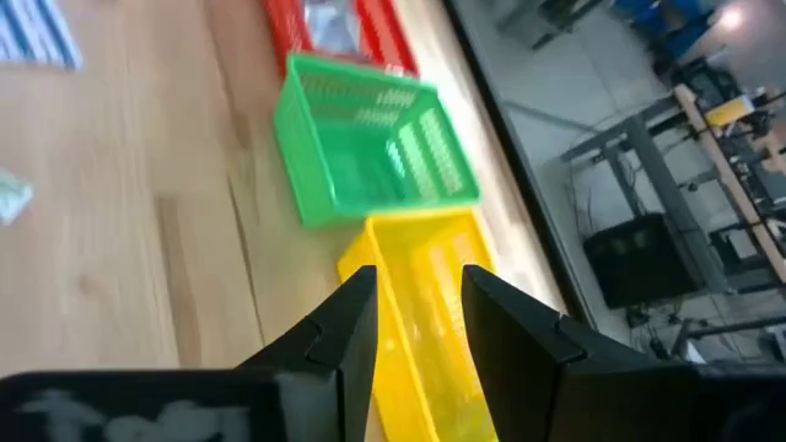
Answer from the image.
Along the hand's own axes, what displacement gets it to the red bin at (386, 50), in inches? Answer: left by 0.7 inches, up by 2.8 inches and forward by 11.8 inches
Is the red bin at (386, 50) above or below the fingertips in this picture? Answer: above
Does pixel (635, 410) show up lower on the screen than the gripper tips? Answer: yes
